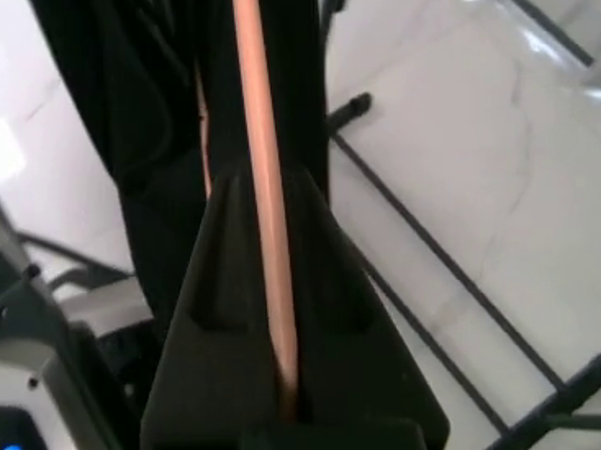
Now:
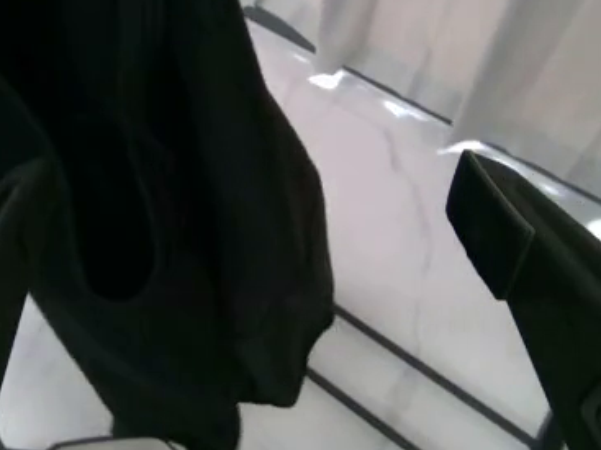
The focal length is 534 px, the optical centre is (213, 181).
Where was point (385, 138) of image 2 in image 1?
[514, 67]
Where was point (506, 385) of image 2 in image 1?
[554, 331]
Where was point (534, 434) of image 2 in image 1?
[566, 380]
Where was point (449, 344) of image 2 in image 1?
[511, 280]
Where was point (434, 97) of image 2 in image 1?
[588, 29]
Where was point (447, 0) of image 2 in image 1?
out of view
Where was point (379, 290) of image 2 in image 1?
[459, 214]
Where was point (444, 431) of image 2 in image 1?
[479, 352]
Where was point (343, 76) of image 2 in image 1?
out of view
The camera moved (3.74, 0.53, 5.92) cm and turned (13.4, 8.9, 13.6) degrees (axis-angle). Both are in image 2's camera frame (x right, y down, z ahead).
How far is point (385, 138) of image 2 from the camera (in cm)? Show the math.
In image 1: (514, 67)
Lens distortion: small
With the camera's turn undone = (514, 67) rotated by (-13.4, -8.9, -13.6) degrees = (388, 145)
Parallax in y = 145 − 138 = 7 px, too small to triangulate
Depth ≈ 142.9 cm
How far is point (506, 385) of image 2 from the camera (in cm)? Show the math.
In image 1: (554, 331)
Lens distortion: small
With the camera's turn undone = (554, 331) rotated by (-13.4, -8.9, -13.6) degrees = (507, 378)
Parallax in y = 378 − 385 = -7 px, too small to triangulate
Depth ≈ 105.0 cm
